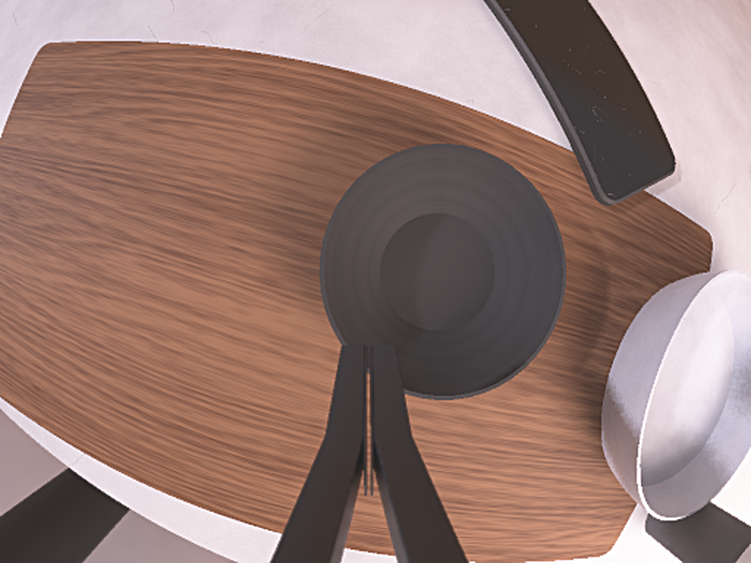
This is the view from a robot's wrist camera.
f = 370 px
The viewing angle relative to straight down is 4 degrees.
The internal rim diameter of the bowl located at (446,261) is 9.3 centimetres.
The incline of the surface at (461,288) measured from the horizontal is 0 degrees.
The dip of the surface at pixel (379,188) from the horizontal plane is 48 degrees.
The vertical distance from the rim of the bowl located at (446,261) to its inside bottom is 2.2 centimetres.
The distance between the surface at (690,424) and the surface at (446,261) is 20.1 centimetres.
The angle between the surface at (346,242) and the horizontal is 47 degrees.
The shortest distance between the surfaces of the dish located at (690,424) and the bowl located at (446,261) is 5.5 centimetres.
